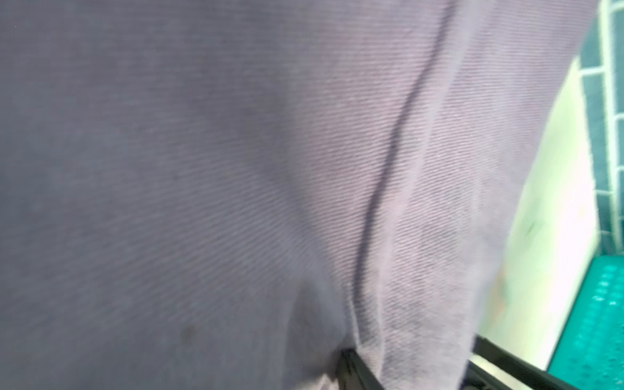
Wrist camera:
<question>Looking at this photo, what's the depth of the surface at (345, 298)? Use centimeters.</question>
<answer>Around 9.9 cm.</answer>
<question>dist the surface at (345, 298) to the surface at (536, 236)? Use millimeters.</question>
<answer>Around 285 mm.</answer>
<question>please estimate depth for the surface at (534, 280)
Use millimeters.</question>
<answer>Around 325 mm.</answer>
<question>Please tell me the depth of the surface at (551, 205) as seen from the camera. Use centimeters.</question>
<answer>Around 30.4 cm.</answer>
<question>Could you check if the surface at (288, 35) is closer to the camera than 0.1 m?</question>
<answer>Yep.</answer>
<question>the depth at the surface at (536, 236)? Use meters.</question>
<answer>Around 0.297 m.</answer>
